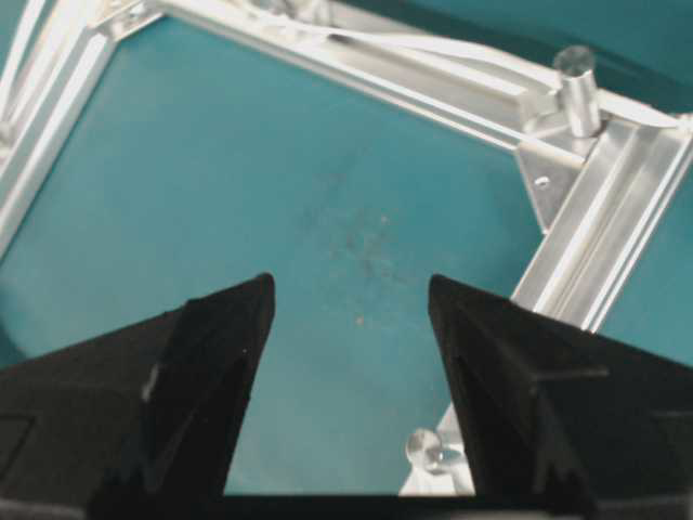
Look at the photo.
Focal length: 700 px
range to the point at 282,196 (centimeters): 35.3
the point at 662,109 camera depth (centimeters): 28.2
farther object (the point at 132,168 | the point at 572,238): point at 132,168
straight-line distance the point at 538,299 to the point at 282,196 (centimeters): 14.7
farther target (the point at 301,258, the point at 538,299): point at 301,258
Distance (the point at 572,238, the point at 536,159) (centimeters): 3.6
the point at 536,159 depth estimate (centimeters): 27.5
